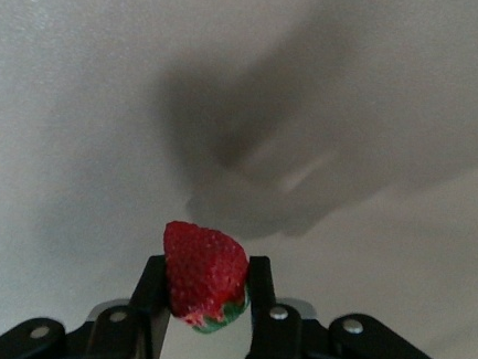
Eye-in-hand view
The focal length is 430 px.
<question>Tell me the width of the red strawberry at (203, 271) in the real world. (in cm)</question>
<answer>Probably around 2.7 centimeters.</answer>
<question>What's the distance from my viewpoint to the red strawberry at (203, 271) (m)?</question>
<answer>Roughly 0.141 meters from the viewpoint.</answer>
